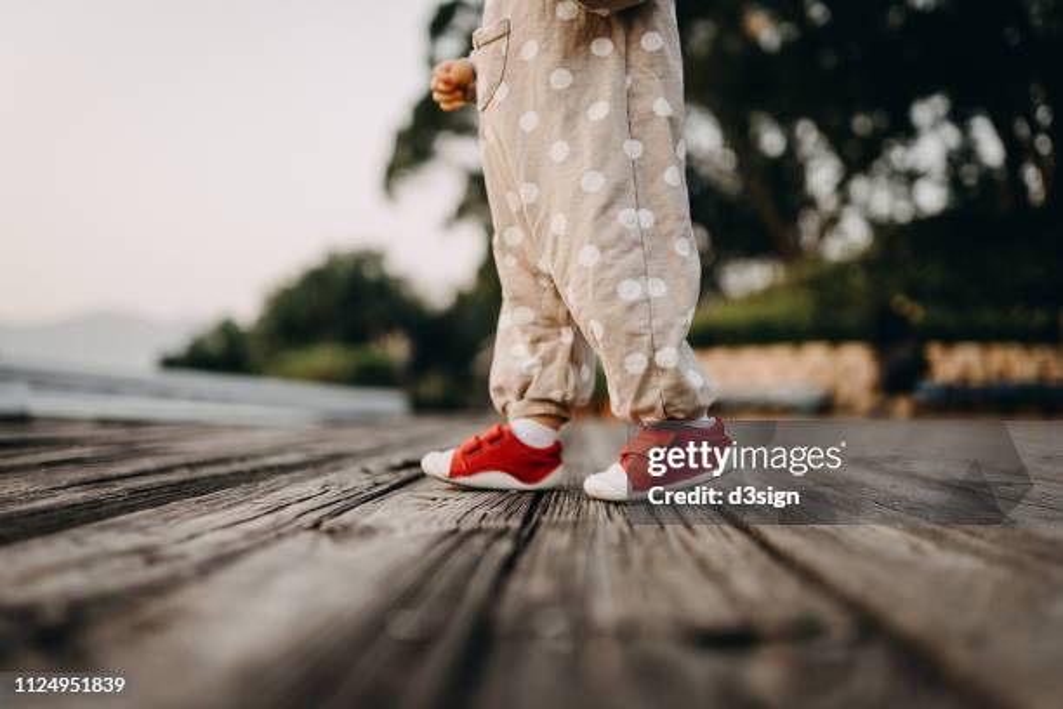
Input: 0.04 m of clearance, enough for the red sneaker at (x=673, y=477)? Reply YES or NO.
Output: NO
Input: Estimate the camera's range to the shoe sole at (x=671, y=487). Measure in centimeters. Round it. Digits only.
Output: 73
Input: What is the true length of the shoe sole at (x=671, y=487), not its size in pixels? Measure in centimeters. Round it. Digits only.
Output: 12
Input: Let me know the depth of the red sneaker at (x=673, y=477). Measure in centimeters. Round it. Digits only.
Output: 73
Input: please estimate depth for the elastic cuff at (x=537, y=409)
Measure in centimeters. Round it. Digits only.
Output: 79
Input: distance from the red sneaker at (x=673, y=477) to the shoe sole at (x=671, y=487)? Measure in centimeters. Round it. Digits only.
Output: 1
